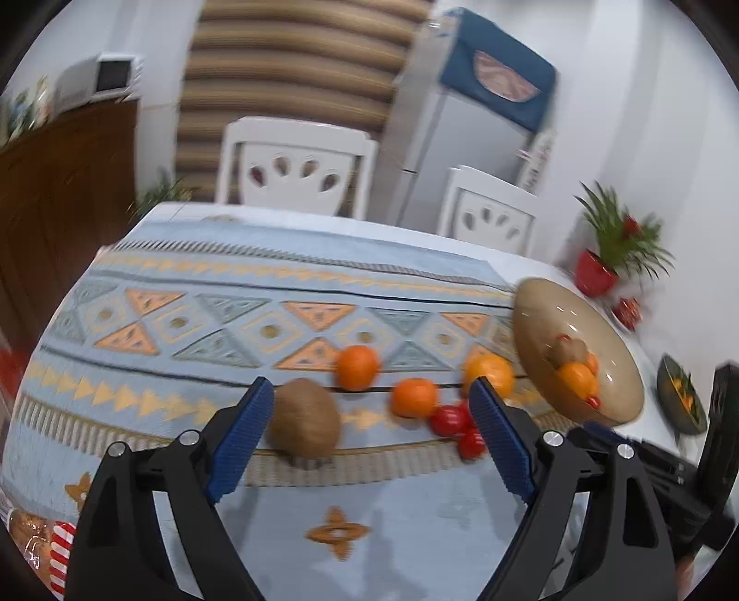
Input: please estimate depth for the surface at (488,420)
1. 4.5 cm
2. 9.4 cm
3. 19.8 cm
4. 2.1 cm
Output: 2
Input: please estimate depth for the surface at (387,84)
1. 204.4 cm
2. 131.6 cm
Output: 2
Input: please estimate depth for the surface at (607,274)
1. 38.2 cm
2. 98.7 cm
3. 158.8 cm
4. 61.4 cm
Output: 4
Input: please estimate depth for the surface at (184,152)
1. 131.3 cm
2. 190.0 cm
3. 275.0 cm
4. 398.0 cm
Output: 1
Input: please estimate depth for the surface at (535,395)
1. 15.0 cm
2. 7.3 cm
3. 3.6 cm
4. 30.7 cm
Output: 4
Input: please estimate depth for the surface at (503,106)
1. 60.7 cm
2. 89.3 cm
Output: 2
